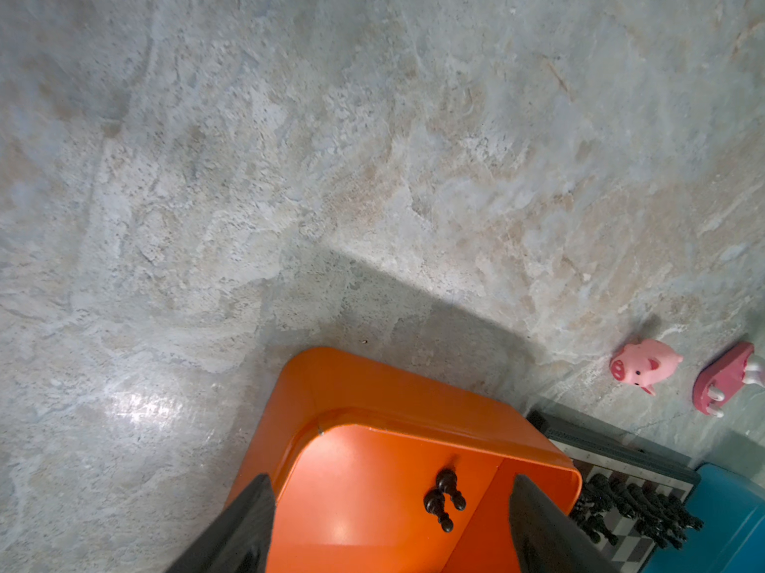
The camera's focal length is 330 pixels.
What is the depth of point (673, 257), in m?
0.264
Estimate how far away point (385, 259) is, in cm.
17.7
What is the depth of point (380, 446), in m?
0.209
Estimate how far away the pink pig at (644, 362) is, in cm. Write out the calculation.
True size ≈ 4.0 cm
Edge pixels: (628, 383), (661, 342)
Size in pixels = √((661 − 628)² + (383 − 342)²) = 53 px
Depth = focal length × true size ÷ size in pixels = 330 × 4.0 ÷ 53 = 24.9 cm
